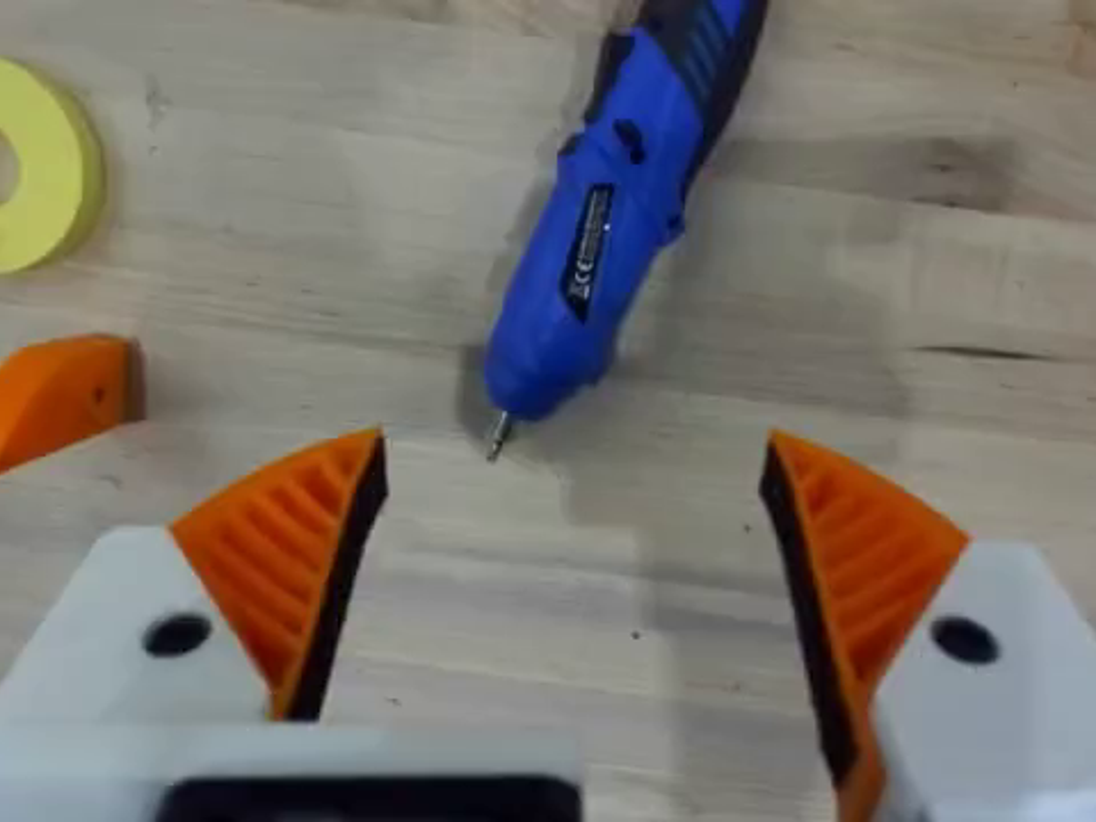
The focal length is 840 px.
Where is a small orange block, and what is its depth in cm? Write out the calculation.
Location: (44, 405)
Edge pixels: (15, 352), (55, 451)
Size in pixels = √((55 − 15)² + (451 − 352)²) = 107 px
Physical size ≈ 4.1 cm
Depth = focal length × physical size ÷ size in pixels = 840 × 4.1 ÷ 107 = 32.2 cm
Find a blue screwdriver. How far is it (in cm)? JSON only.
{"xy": [608, 208], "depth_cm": 31.2}
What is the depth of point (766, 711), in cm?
38.4
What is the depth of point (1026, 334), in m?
0.356
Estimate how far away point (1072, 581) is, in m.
0.373
